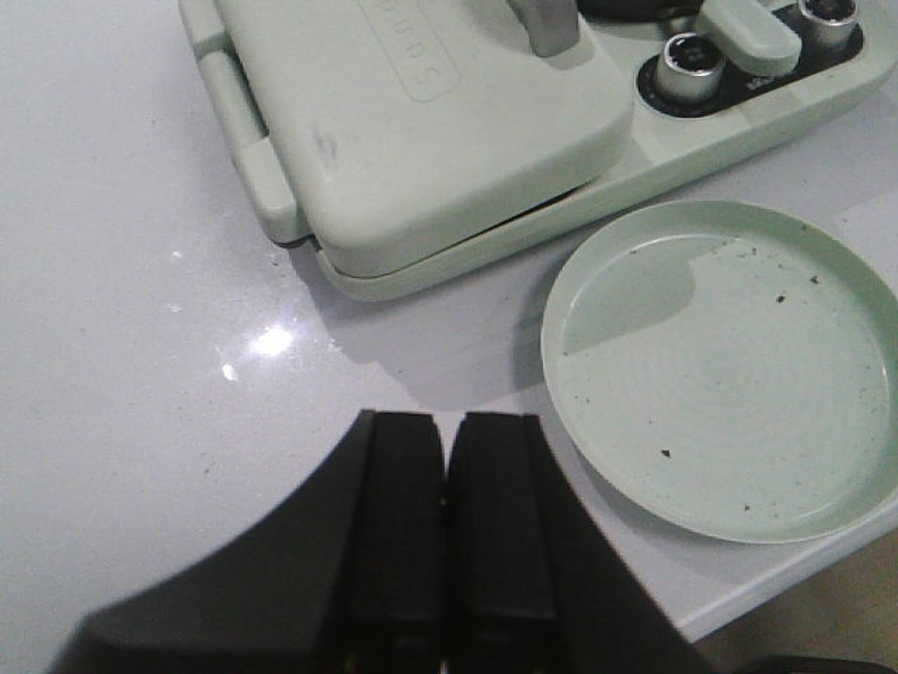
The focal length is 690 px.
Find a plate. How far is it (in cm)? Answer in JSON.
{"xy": [721, 340], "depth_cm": 36.6}
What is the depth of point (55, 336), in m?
0.397
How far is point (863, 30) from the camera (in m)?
0.389
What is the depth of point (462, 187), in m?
0.311
